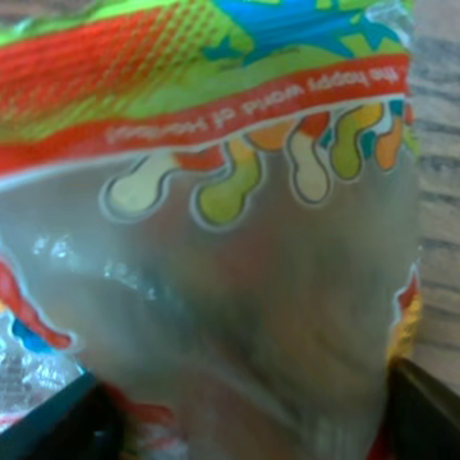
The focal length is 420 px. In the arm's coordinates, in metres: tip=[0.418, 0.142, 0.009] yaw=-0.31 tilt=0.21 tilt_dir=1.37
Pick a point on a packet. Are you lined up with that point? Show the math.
Packet: pixel (133, 161)
Where the gripper would land: (254, 380)
Error right in the picture ≈ -0.025 m
Error up in the picture ≈ 0.049 m
Picture right, in the arm's axes = (cos(yaw), sin(yaw)) = (cos(-0.31), sin(-0.31)) = (0.952, -0.305)
Picture up, in the arm's axes = (-sin(yaw), cos(yaw)) = (0.305, 0.952)
Move = error right · picture right + error up · picture up = -0.025 · (0.952, -0.305) + 0.049 · (0.305, 0.952) = (-0.009, 0.054) m
Goal = tip + move = (0.418, 0.142) + (-0.009, 0.054) = (0.409, 0.196) m
Length of the move = √((-0.009)² + 0.054²) = 0.055 m
Lined up (within 0.02 m)? 0.055 ≥ 0.02, so no
